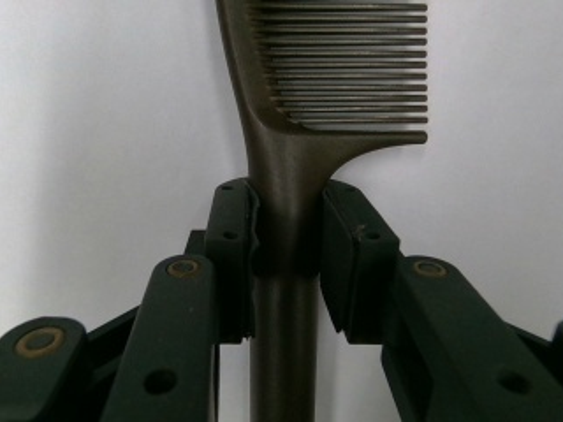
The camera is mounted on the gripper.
Give me the range from the camera to the comb at (308, 104). Give it in centimeters.
9.0

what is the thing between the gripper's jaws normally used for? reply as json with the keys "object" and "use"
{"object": "comb", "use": "combing and detangling hair"}

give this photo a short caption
dark comb held by a robot gripper

What is the distance between the camera and the surface at (194, 294) (centimeters)?
6.4

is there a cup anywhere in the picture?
no, there's no cup in view.

